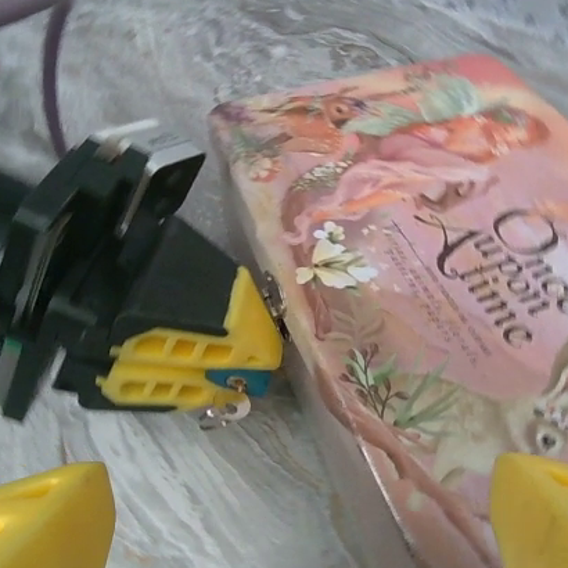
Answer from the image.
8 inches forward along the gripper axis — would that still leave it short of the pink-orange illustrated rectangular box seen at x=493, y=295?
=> no
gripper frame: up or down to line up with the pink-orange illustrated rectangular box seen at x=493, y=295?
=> down
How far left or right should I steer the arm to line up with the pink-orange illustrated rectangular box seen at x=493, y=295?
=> right 0.075 metres
